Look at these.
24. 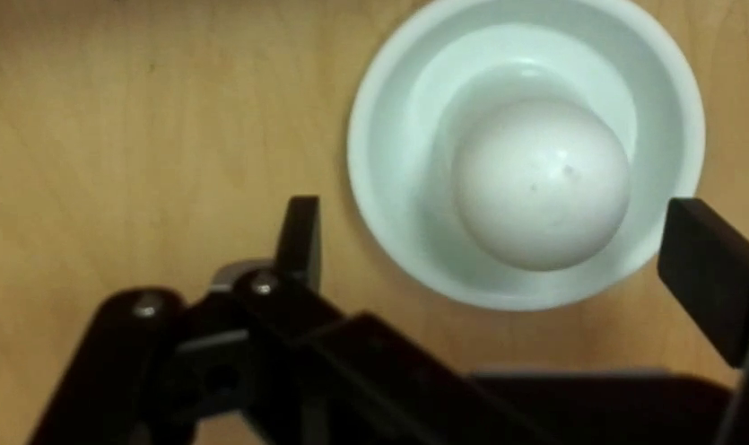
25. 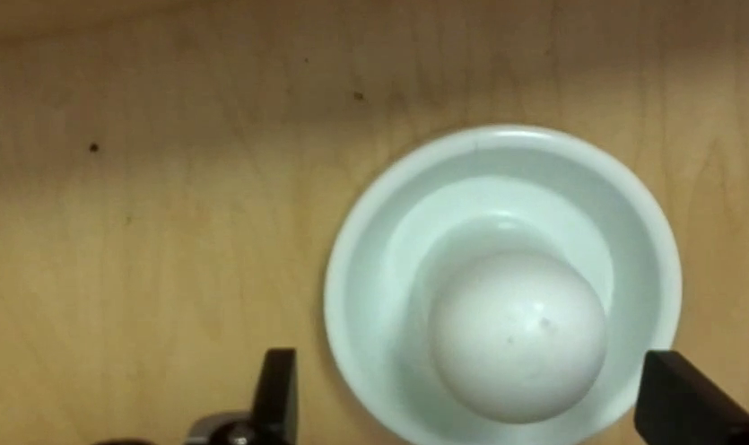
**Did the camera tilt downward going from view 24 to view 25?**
no

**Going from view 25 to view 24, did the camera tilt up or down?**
down

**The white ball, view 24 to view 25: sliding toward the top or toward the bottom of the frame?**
toward the bottom

